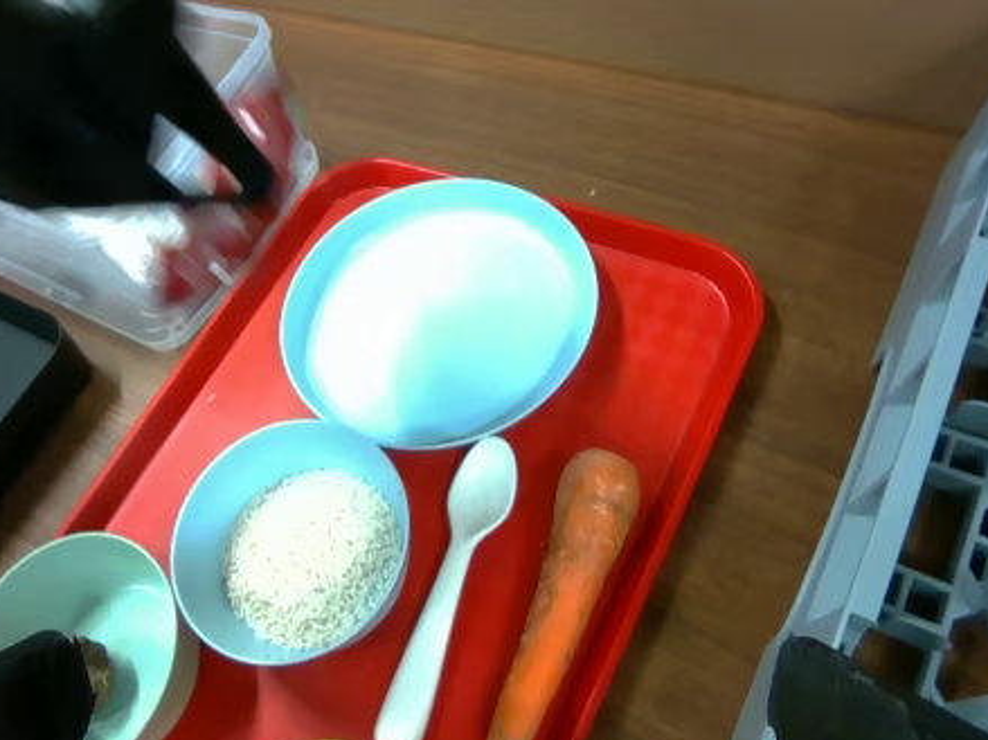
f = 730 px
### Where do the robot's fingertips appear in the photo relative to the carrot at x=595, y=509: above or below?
Below

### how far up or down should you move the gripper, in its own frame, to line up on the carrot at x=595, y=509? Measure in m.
0.107 meters down

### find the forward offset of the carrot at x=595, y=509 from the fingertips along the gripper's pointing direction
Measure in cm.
About 20.6 centimeters

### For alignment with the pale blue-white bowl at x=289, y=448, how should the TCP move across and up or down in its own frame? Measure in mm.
72 millimeters left, 108 millimeters down

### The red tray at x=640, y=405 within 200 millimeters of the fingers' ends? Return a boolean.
False

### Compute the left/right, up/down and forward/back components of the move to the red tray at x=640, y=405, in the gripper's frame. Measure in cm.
11.1 centimeters right, 8.8 centimeters down, 27.6 centimeters forward

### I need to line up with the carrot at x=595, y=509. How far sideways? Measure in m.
0.075 meters right

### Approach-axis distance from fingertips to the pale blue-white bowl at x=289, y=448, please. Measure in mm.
About 264 millimeters

